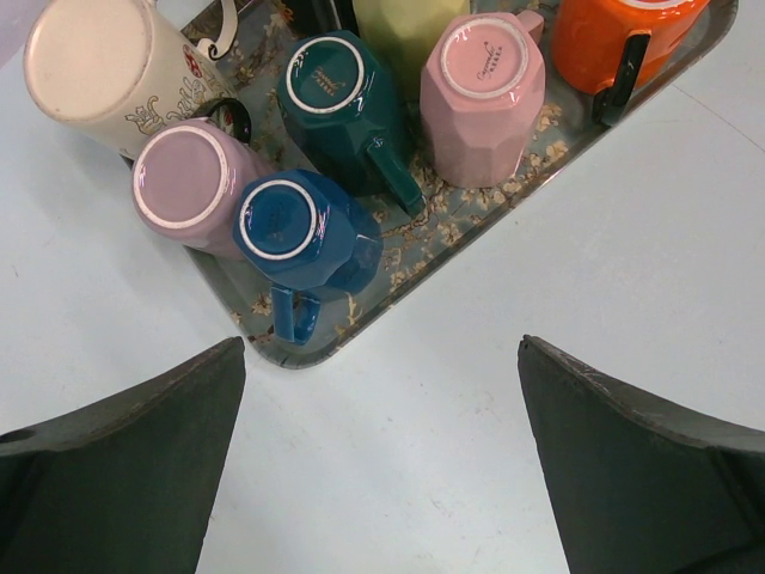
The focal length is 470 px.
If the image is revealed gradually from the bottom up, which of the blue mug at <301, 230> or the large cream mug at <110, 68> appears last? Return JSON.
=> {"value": "the large cream mug"}
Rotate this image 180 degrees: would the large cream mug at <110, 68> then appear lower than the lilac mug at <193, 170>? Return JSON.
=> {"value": "yes"}
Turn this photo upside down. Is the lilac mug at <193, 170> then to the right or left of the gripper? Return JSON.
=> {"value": "right"}
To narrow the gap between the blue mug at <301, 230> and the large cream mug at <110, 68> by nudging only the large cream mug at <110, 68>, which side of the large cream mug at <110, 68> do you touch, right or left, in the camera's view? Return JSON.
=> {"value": "left"}
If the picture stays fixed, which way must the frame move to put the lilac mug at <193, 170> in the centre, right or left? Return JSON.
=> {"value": "left"}
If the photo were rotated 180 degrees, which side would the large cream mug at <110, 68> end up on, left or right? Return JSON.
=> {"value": "right"}
